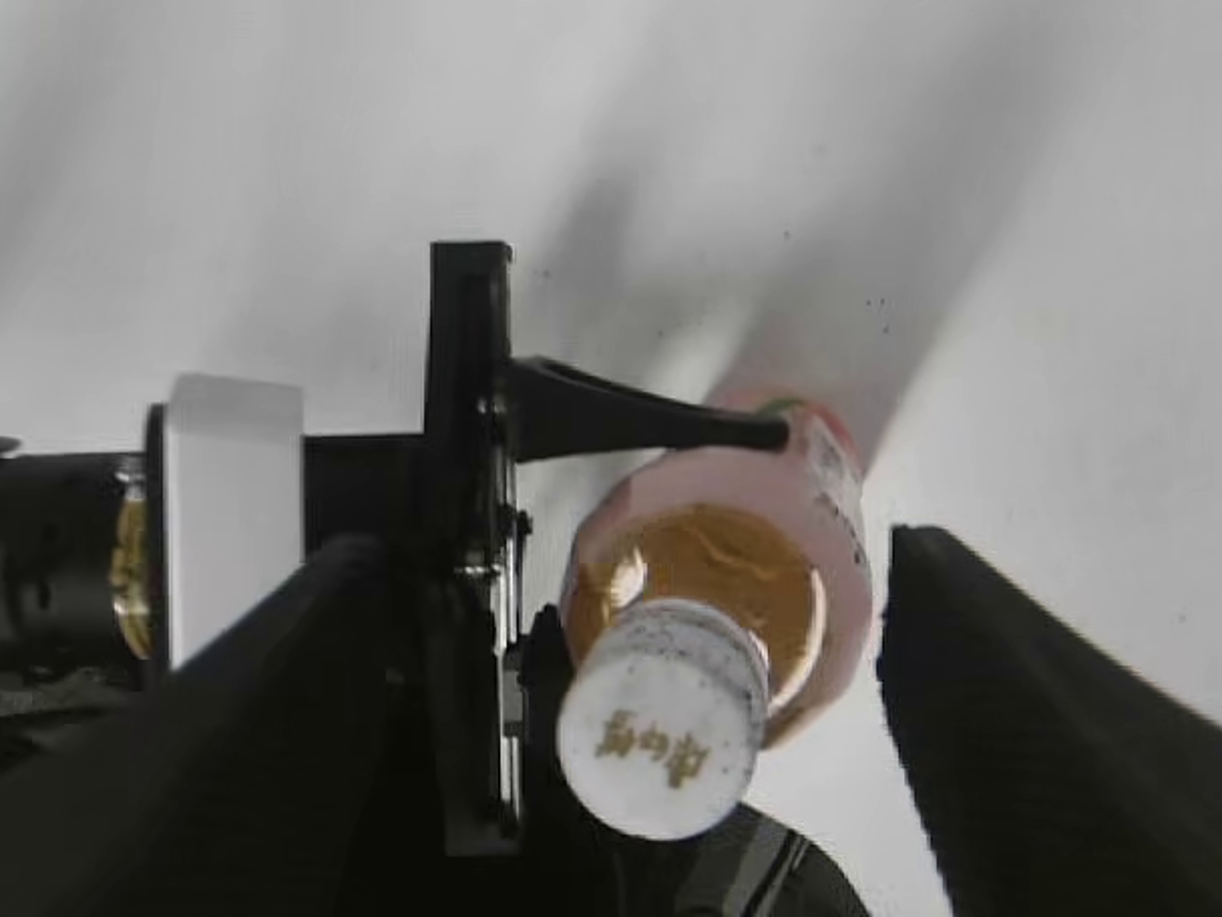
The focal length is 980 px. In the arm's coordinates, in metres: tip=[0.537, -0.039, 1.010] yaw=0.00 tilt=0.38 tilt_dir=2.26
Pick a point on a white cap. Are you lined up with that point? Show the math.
White cap: at (668, 696)
Spot straight below the gripper: (713, 493)
Offset right in the image ≈ 0.001 m
Offset up in the image ≈ -0.017 m
Image right, in the arm's axes = (cos(yaw), sin(yaw)) = (cos(0.00), sin(0.00)) = (1.000, 0.000)
Image up, in the arm's axes = (-sin(yaw), cos(yaw)) = (0.000, 1.000)
Move = offset right × image right + offset up × image up = 0.001 × (1.000, 0.000) + (-0.017) × (0.000, 1.000) = (0.001, -0.017) m
Goal = tip + move = (0.537, -0.039) + (0.001, -0.017) = (0.538, -0.056) m
Length of the move = √(0.001² + (-0.017)²) = 0.017 m
Lined up (within 0.02 m)? 0.017 < 0.02, so yes
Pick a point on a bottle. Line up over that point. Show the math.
Bottle: at (734, 680)
Spot straight below the gripper: (713, 493)
Offset right in the image ≈ 0.010 m
Offset up in the image ≈ -0.015 m
Image right, in the arm's axes = (cos(yaw), sin(yaw)) = (cos(0.00), sin(0.00)) = (1.000, 0.000)
Image up, in the arm's axes = (-sin(yaw), cos(yaw)) = (0.000, 1.000)
Move = offset right × image right + offset up × image up = 0.010 × (1.000, 0.000) + (-0.015) × (0.000, 1.000) = (0.010, -0.015) m
Goal = tip + move = (0.537, -0.039) + (0.010, -0.015) = (0.547, -0.054) m
Length of the move = √(0.010² + (-0.015)²) = 0.018 m
Lined up to begin with (within 0.02 m)? 0.018 < 0.02, so yes
